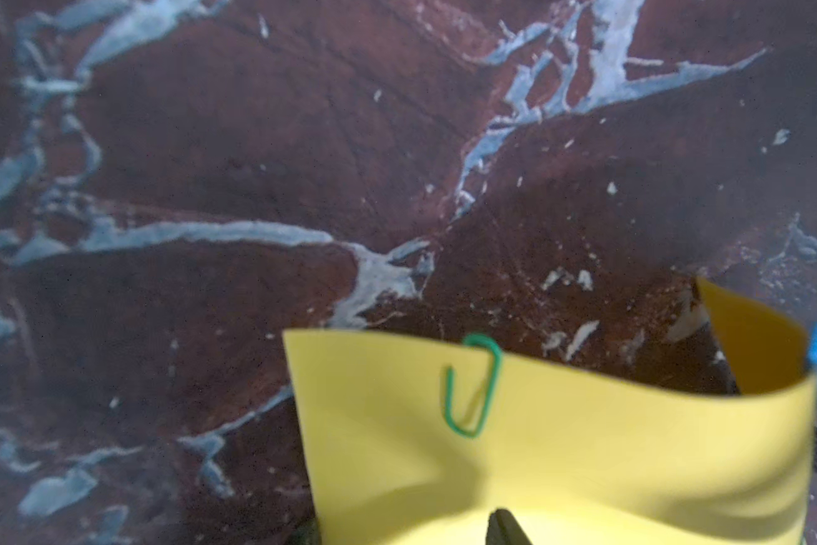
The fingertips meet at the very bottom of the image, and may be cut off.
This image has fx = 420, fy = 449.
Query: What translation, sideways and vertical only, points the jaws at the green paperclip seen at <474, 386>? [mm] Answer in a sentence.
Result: Move 16 millimeters right and 24 millimeters up.
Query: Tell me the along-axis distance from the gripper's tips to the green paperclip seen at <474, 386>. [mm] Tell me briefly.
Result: Close to 16 millimeters.
